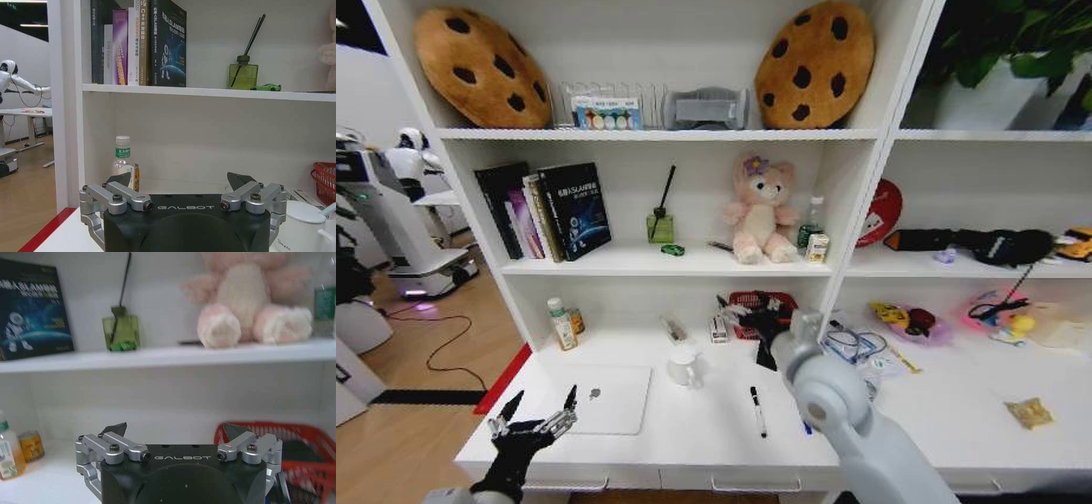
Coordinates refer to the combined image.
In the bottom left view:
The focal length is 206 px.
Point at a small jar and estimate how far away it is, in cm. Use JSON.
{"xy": [31, 446], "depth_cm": 66.1}
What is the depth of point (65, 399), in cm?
75.4
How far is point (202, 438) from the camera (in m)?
0.63
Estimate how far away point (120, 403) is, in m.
0.69
